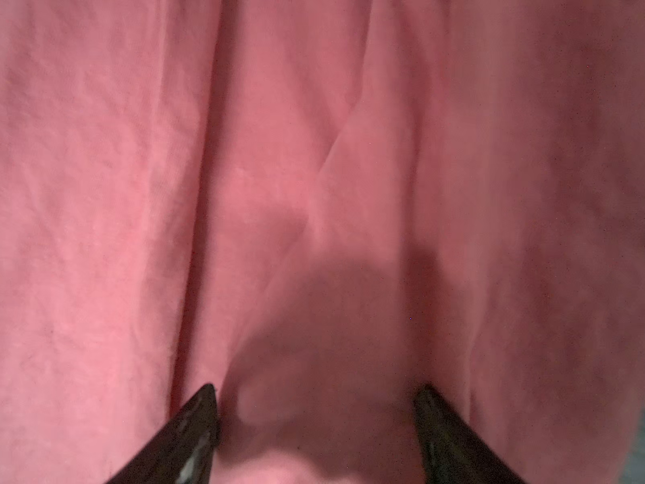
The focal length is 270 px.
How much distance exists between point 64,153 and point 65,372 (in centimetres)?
7.7

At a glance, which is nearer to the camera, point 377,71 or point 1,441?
point 377,71

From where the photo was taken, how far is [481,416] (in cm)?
8.9

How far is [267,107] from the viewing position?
0.089 metres

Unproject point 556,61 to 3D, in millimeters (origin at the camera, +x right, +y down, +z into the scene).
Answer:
(71, -51, 83)

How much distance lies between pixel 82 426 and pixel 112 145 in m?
0.101

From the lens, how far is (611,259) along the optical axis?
86mm

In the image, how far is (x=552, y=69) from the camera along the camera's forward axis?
0.275 ft

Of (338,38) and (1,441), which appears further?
(1,441)

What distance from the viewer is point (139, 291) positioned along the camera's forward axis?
93 millimetres

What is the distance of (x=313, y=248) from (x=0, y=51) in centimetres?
12.7

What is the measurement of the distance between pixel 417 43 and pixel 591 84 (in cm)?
5.3

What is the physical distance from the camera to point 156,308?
9.4cm

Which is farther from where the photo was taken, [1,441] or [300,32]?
[1,441]

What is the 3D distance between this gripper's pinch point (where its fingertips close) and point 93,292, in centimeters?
8.8

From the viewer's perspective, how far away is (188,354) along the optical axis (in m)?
0.096

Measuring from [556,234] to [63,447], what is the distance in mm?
194

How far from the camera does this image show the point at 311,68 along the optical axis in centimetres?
8.7

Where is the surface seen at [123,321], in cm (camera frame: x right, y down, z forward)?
(-7.3, 2.7, 9.8)

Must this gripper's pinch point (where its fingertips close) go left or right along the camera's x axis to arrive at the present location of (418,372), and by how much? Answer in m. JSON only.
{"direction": "right", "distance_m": 0.035}

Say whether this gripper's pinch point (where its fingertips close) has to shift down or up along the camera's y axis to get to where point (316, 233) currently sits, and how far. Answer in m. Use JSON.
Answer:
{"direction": "up", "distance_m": 0.053}

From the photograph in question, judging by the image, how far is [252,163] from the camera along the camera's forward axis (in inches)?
3.57

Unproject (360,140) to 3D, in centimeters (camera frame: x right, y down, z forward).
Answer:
(1.2, -3.0, 8.7)

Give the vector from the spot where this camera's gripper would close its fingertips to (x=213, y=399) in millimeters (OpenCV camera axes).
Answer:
(-30, -6, -13)

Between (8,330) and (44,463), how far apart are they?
0.053 metres
